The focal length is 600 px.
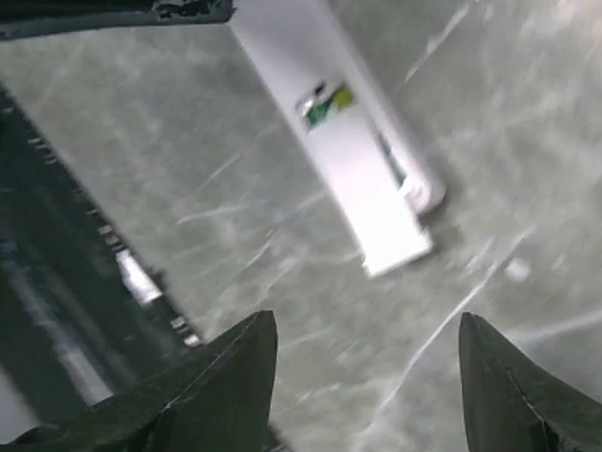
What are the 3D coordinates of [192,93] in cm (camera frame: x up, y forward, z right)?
(6.0, 28.7, -4.9)

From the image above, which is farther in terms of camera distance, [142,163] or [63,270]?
[63,270]

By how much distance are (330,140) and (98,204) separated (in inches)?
5.79

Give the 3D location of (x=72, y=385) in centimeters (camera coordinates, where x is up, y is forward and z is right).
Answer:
(-8.5, 33.3, -12.0)

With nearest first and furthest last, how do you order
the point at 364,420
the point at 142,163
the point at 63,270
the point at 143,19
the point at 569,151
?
the point at 143,19
the point at 569,151
the point at 364,420
the point at 142,163
the point at 63,270

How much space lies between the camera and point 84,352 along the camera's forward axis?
327mm

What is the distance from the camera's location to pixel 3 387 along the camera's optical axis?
0.361m

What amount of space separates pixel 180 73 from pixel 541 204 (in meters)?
0.175

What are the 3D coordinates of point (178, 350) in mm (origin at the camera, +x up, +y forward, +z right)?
(-61, 300, -59)

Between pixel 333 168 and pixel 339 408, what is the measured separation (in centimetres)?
10.7

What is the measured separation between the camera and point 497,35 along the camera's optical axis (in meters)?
0.216

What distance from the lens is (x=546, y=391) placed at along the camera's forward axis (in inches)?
3.43

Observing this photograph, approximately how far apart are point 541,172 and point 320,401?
0.449 feet

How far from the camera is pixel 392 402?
24.7cm

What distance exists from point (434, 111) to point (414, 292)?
0.238ft

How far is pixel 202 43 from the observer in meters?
0.282

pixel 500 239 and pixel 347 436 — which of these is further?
pixel 347 436

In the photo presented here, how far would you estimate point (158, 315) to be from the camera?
1.001 ft

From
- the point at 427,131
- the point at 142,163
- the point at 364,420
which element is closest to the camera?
the point at 427,131

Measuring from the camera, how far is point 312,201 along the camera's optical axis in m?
0.260

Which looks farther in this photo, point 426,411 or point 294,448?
point 294,448

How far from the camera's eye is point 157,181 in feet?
0.986

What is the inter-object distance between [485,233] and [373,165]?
5.1 centimetres
